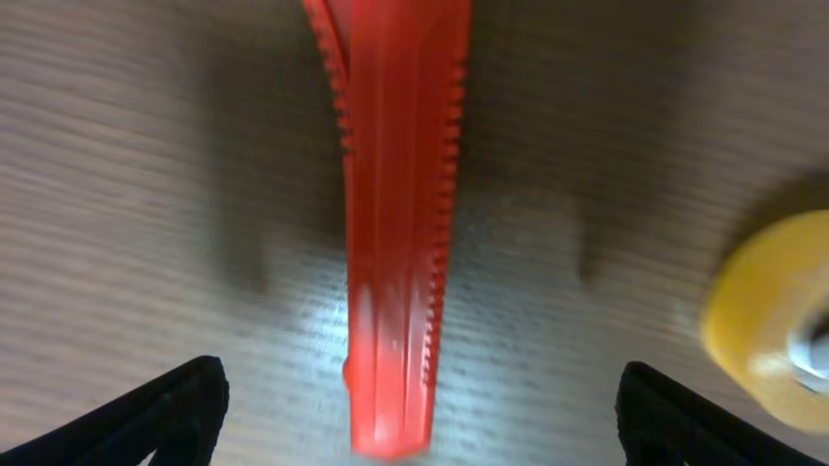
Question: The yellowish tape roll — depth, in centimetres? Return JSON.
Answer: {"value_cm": 10.5}

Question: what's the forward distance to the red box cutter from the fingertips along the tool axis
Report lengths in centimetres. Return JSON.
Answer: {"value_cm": 2.1}

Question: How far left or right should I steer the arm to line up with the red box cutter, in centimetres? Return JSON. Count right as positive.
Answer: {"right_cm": -0.4}

